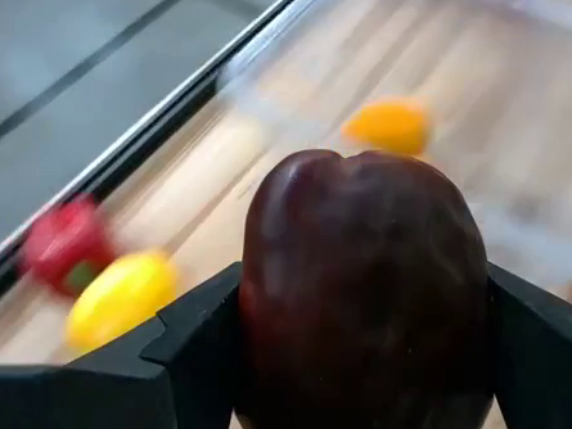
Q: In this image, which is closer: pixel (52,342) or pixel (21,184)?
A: Pixel (52,342)
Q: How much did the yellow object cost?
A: Can't tell from the photo.
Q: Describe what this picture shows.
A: A gripper with black fingers holds a shiny dark maroon object above a blurry light wooden surface where red, yellow and orange objects lie.
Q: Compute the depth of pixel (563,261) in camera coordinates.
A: 33.7 cm
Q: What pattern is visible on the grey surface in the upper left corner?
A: It has a dark straight line running diagonally across it.
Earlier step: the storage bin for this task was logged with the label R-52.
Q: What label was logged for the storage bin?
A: The storage bin was logged with the label R-52.
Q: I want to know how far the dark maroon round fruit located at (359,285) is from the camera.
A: 7.9 cm
